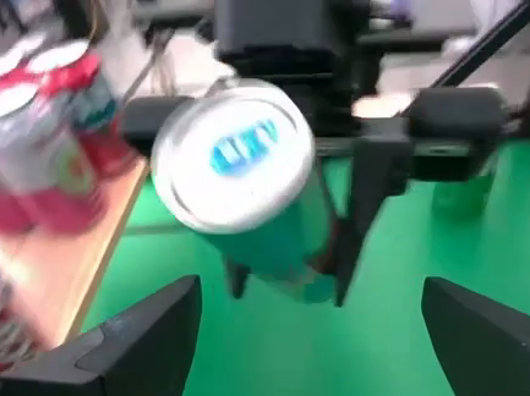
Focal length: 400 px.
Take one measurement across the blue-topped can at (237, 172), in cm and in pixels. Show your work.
Real span ≈ 7.8 cm
Edges: (214, 91), (269, 280)
Span in pixels = √((269 - 214)² + (280 - 91)²) = 197 px
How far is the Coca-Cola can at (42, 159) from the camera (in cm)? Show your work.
Real span ≈ 6.5 cm
Edges: (9, 187), (72, 135)
Span in pixels = √((72 - 9)² + (187 - 135)²) = 82 px
Distance = focal length · real span / span in pixels = 400 · 6.5 / 82 = 31.7 cm
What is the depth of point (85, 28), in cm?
377.2
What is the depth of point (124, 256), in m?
0.55
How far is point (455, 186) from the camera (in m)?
0.47
